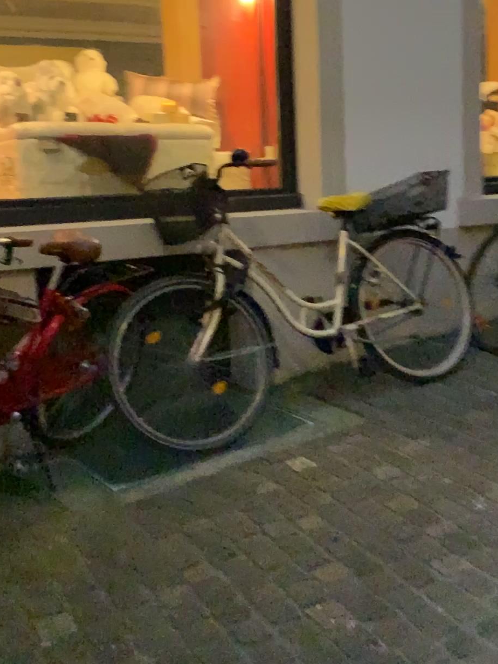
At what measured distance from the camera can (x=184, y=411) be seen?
340cm

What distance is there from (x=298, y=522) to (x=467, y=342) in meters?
1.86

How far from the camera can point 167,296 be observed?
352 centimetres

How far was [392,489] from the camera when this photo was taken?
9.60ft

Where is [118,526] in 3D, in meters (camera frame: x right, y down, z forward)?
(-0.41, 0.61, 2.81)

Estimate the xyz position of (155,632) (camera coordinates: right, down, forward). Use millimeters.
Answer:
(-234, 754, 2241)

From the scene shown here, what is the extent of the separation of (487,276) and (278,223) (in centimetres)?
125

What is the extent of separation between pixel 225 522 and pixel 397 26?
2750 mm

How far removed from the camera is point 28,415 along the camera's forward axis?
342 cm

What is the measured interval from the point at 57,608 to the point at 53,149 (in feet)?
6.86

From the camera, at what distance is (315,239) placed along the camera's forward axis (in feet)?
13.1

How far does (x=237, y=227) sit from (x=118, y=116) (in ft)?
2.39

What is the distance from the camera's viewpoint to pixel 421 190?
12.4 feet

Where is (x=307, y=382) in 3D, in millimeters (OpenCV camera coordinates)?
(272, 236, 4066)

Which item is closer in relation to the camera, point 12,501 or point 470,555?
point 470,555

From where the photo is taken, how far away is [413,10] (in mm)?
4351

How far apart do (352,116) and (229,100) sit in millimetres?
868

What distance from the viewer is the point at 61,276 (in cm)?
362

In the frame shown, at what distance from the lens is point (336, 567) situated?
97.5 inches
